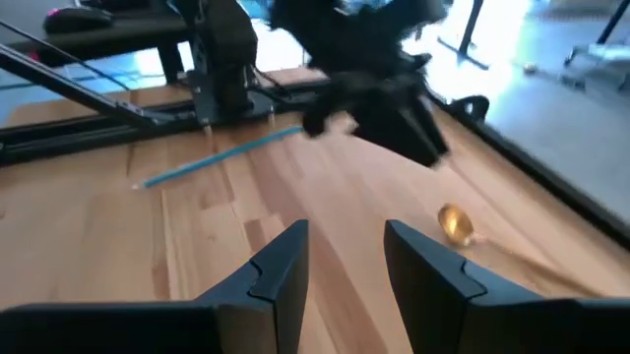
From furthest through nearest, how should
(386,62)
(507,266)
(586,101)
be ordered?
(586,101) → (507,266) → (386,62)

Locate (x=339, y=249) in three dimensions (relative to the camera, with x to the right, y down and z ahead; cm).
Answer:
(2.0, 8.0, 36.0)

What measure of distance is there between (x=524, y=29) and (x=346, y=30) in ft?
13.74

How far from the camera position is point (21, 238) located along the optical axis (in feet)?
1.16

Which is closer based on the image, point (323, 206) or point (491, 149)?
point (323, 206)

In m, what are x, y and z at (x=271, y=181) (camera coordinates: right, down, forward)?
(-0.069, 0.004, 0.439)

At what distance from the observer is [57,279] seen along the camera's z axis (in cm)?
32.0

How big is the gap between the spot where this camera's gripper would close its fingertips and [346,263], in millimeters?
250

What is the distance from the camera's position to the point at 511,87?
2.49 meters

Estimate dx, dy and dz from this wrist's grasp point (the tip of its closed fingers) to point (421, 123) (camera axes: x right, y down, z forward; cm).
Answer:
(6.5, -6.0, 13.0)

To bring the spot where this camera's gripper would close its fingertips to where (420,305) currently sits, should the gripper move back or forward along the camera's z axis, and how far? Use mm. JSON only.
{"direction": "back", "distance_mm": 32}

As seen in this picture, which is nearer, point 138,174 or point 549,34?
point 138,174

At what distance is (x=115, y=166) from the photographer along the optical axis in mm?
447

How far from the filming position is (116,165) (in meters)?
0.45

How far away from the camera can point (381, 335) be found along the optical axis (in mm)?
290

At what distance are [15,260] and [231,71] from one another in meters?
0.35

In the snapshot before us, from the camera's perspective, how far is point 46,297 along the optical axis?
0.31m

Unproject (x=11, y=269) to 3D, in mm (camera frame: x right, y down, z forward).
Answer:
(-319, 94, 326)

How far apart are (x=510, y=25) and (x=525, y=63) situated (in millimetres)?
1063

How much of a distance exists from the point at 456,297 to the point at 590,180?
2.19 metres

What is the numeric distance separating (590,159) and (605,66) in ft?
5.01

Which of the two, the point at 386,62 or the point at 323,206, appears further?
the point at 323,206

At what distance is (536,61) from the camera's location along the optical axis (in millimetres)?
2855

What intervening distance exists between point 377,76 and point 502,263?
0.26 meters

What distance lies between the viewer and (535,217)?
1.319 feet

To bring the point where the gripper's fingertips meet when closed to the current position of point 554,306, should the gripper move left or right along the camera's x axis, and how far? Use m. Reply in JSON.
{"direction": "right", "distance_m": 0.018}

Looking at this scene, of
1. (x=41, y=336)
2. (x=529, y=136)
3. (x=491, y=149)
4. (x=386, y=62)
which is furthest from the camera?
(x=529, y=136)
